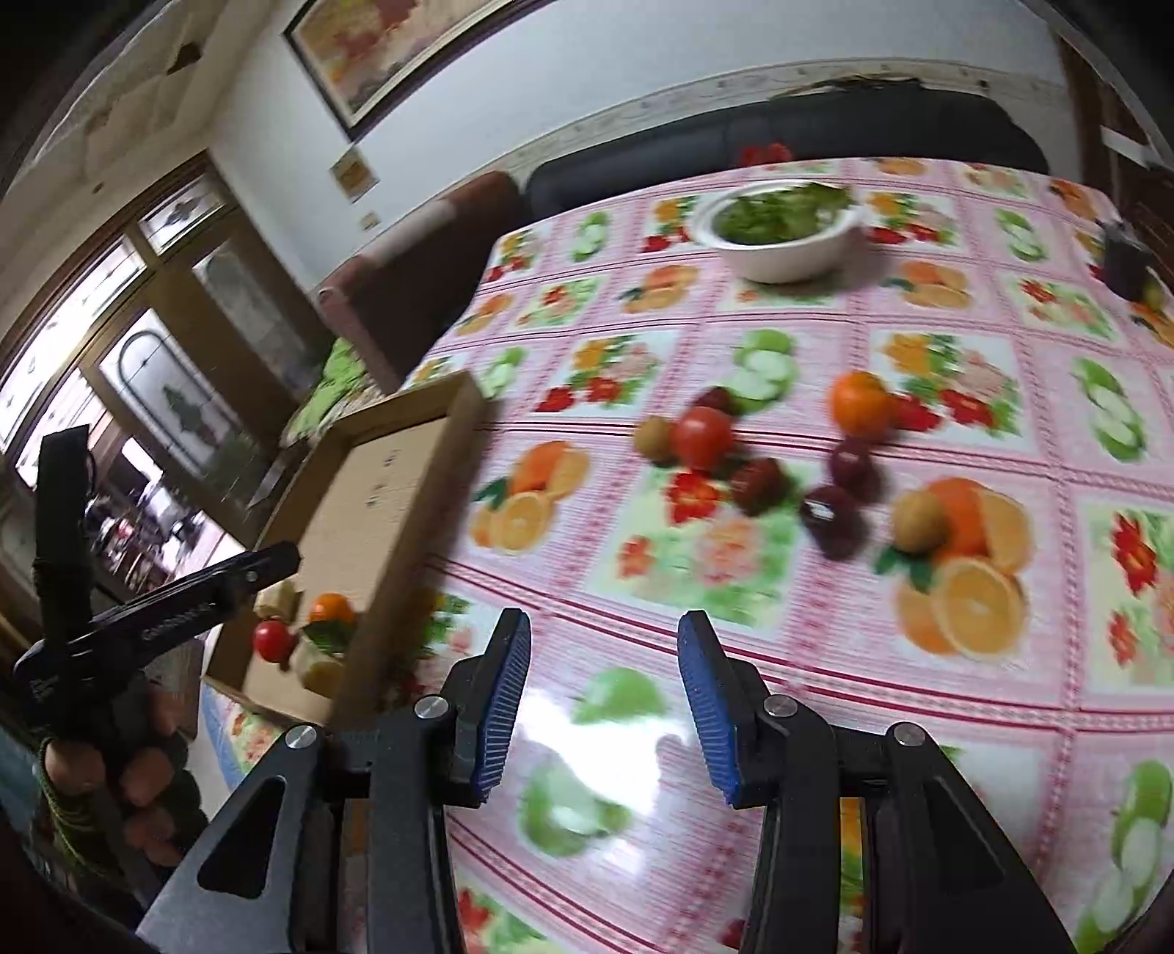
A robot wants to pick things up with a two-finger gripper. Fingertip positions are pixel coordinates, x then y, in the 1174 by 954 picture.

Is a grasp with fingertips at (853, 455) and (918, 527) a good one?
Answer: No

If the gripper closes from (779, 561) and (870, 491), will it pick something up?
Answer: Yes

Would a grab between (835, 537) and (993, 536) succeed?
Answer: No

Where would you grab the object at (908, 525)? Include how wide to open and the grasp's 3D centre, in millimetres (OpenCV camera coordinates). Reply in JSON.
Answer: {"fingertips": [[900, 493], [936, 568]], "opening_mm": 41, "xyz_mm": [136, 10, 158]}

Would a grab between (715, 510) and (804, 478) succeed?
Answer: Yes

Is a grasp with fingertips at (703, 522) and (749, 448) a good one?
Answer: No

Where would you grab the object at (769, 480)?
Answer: [[710, 522], [800, 460]]

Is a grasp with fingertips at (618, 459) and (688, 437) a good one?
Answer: No

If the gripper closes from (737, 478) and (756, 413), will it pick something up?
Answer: No

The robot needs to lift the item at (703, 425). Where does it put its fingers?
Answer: [[610, 465], [765, 431]]

